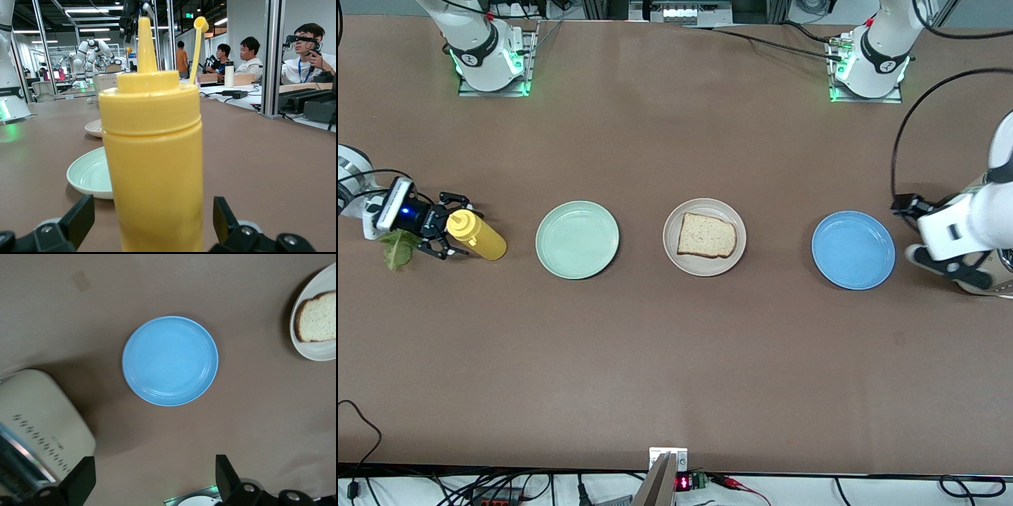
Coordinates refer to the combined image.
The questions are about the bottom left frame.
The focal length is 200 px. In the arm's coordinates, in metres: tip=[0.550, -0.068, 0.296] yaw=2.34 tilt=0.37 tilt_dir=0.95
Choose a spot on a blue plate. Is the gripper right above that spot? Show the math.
Blue plate: at (170, 360)
Where the gripper would land: (154, 352)
Gap right in the picture ≈ 0.034 m
Gap up in the picture ≈ -0.021 m
Picture right, in the arm's axes = (cos(yaw), sin(yaw)) = (cos(2.34), sin(2.34)) = (-0.696, 0.718)
Picture up, in the arm's axes = (-sin(yaw), cos(yaw)) = (-0.718, -0.696)
Move = gap right × picture right + gap up × picture up = 0.034 × (-0.696, 0.718) + (-0.021) × (-0.718, -0.696) = (-0.009, 0.039) m
New position = tip + move = (0.550, -0.068) + (-0.009, 0.039) = (0.541, -0.029) m
Length of the move = √((-0.009)² + 0.039²) = 0.040 m
Lined up (within 0.02 m)? 0.040 ≥ 0.02, so no
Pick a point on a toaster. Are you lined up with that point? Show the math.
Toaster: at (36, 428)
Where the gripper would land: (154, 352)
Gap right in the picture ≈ -0.198 m
Gap up in the picture ≈ -0.080 m
Picture right, in the arm's axes = (cos(yaw), sin(yaw)) = (cos(2.34), sin(2.34)) = (-0.696, 0.718)
Picture up, in the arm's axes = (-sin(yaw), cos(yaw)) = (-0.718, -0.696)
Move = gap right × picture right + gap up × picture up = -0.198 × (-0.696, 0.718) + (-0.080) × (-0.718, -0.696) = (0.195, -0.086) m
New position = tip + move = (0.550, -0.068) + (0.195, -0.086) = (0.745, -0.154) m
Length of the move = √(0.195² + (-0.086)²) = 0.213 m
Lined up (within 0.02 m)? 0.213 ≥ 0.02, so no
